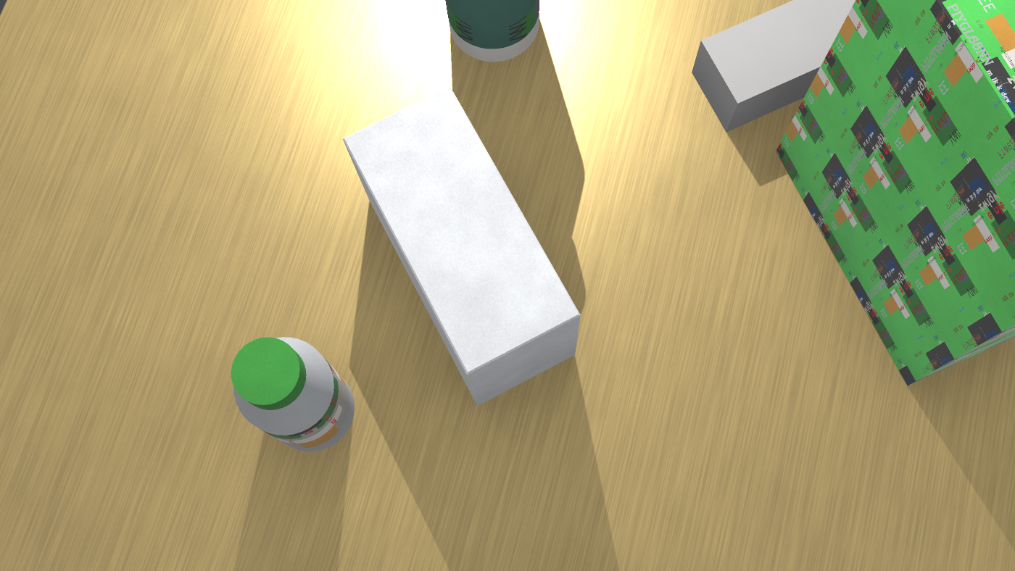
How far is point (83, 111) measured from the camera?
603mm

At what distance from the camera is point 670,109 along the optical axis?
1.942ft

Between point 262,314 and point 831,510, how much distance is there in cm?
31.2

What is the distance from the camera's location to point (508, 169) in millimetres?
584

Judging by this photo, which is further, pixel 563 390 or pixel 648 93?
pixel 648 93

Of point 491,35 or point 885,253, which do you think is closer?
point 885,253

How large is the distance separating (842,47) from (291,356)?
276 mm

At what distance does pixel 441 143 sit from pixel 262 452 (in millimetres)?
186

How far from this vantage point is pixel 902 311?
51.2 cm

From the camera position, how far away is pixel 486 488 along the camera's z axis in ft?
1.76

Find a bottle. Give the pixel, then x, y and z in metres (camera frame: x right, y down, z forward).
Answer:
(291, 393), at (-0.093, 0.047, 0.456)

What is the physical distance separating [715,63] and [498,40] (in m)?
0.12

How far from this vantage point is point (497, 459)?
0.54 meters

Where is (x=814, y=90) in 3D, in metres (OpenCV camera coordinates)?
(0.147, -0.093, 0.505)

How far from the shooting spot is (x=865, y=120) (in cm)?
46.9

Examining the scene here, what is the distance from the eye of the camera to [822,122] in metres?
0.51

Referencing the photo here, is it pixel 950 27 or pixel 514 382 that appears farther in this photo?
pixel 514 382

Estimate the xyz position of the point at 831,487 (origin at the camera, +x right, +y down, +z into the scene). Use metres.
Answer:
(0.163, 0.102, 0.530)
